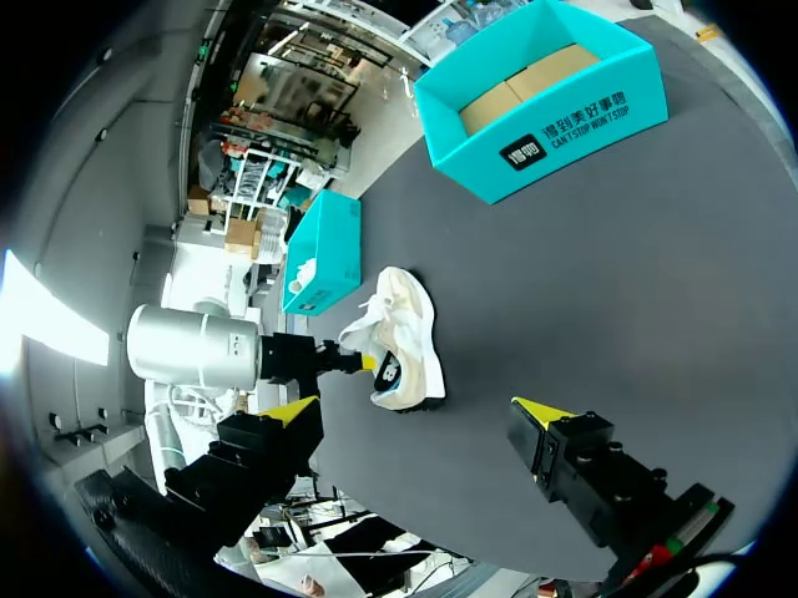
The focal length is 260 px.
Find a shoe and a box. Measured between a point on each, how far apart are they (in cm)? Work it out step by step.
Shoe: pixel (394, 329), depth ~ 43.9 cm
Box: pixel (326, 236), depth ~ 67.3 cm
Difference across the image ~ 31.5 cm
Depth difference = 67.3 - 43.9 = 23.4 cm
Distance = sqrt(difference across the image**2 + depth difference**2) = sqrt(31.5**2 + 23.4**2) = 39.2 cm
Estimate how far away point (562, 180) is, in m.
0.316
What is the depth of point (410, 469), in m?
0.485
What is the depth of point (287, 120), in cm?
252.5
